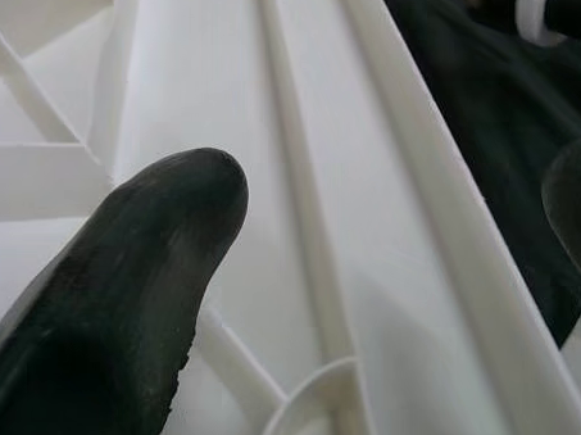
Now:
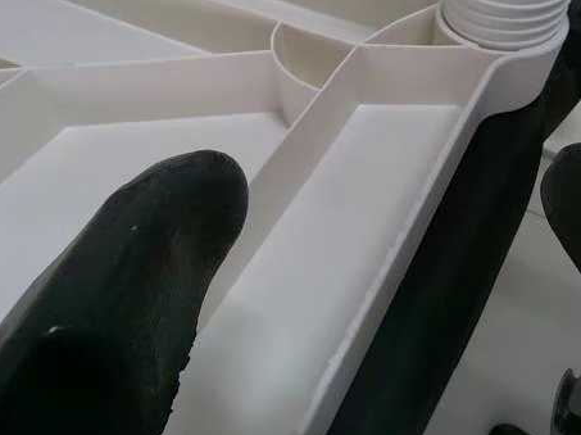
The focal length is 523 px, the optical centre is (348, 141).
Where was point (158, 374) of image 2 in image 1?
on the gripper
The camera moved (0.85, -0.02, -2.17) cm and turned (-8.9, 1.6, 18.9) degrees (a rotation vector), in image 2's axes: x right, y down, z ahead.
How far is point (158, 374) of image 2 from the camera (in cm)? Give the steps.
In image 1: it moves with the camera, so can't triangulate
Depth ~ 6.8 cm
